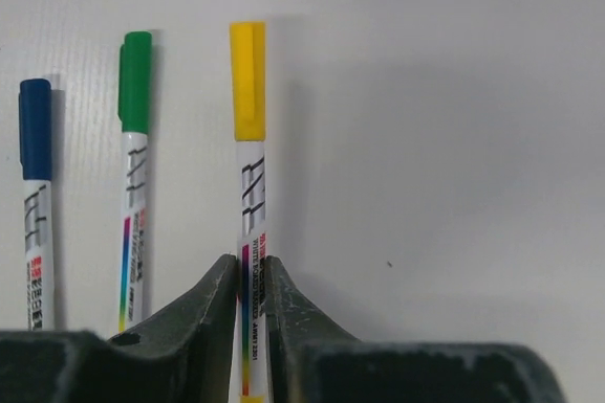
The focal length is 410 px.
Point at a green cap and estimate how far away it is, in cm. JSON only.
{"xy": [135, 50], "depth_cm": 16.7}
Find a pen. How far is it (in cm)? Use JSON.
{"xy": [35, 90], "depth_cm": 16.7}
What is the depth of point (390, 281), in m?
0.176
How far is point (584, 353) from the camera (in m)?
0.177
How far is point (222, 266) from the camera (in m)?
0.134
